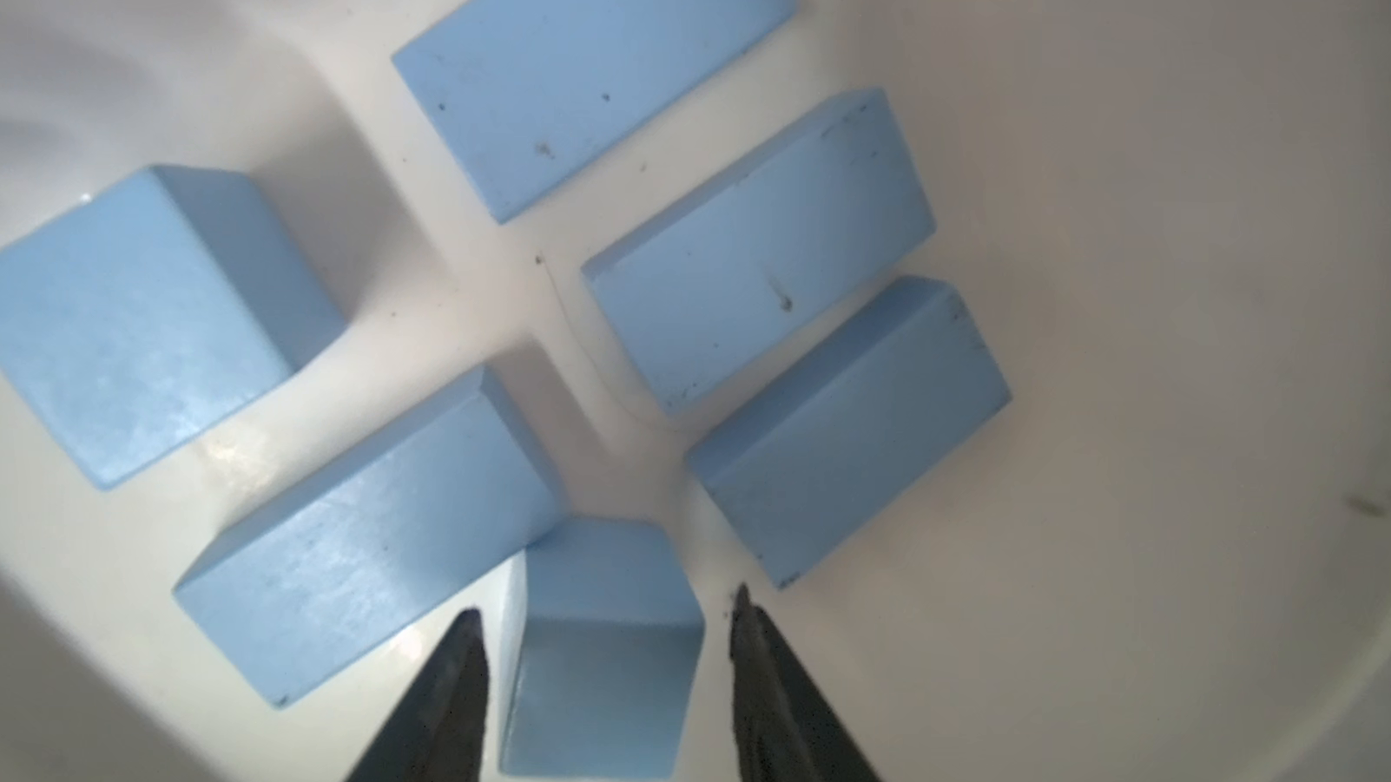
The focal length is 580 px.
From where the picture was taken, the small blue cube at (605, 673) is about 0.09 metres away.
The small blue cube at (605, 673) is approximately 0.03 metres in width.
